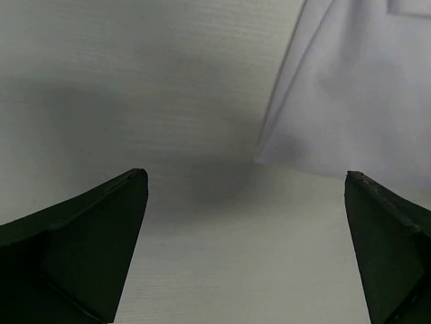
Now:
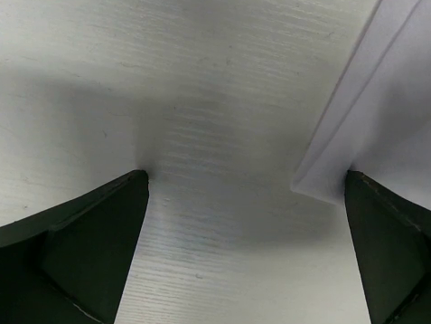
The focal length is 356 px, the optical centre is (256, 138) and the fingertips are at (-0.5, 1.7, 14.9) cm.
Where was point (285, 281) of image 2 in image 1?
[258, 243]
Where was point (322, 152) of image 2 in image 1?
[274, 129]
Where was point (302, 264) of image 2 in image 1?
[270, 225]
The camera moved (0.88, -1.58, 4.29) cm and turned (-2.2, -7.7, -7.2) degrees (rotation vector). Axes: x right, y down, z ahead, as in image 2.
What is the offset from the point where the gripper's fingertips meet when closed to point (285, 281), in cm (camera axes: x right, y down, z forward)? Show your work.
Same point in image 1: (258, 243)
Lens distortion: small
Without the rotation = (258, 243) rotated by (2.2, 7.7, 7.2) degrees = (293, 231)
Shift in y = 231 - 281 = -50 px
Pixels from centre = 231 - 138 = 93 px
Depth = (focal length * move down - pixels from centre * move ahead) / shift = (356 * (-1.58) - 93 * 4.29) / (-50) = (-562.48 - 398.97) / (-50) = -961.45 / (-50) = 19.2 cm
Right of the camera = (x - centre x) * depth / focal length = (285 - 256) * 19.2 / 356 = 1.6 cm
Down from the camera = (y - centre y) * depth / focal length = (281 - 138) * 19.2 / 356 = 7.7 cm
From the fingertips = (right, down, depth) - fingertips = (1.6, 7.7, 19.2) - (-0.5, 1.7, 14.9) = (2.1, 6.0, 4.3) cm
If I closed now, would that point be between the fingertips? no
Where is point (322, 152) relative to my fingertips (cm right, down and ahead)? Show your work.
Same point in image 1: (274, 129)
Lens distortion: small
Without the rotation = (274, 129) rotated by (2.2, 7.7, 7.2) degrees = (324, 120)
Shift in y = 120 - 152 = -32 px
Pixels from centre = 120 - 138 = -18 px
Depth = (focal length * move down - pixels from centre * move ahead) / shift = (356 * (-1.58) - (-18) * 4.29) / (-32) = (-562.48 - (-77.22)) / (-32) = -485.26 / (-32) = 15.2 cm
Right of the camera = (x - centre x) * depth / focal length = (322 - 256) * 15.2 / 356 = 2.8 cm
Down from the camera = (y - centre y) * depth / focal length = (152 - 138) * 15.2 / 356 = 0.6 cm
From the fingertips = (right, down, depth) - fingertips = (2.8, 0.6, 15.2) - (-0.5, 1.7, 14.9) = (3.3, -1.1, 0.3) cm
If I closed now, would that point be between the fingertips? maybe
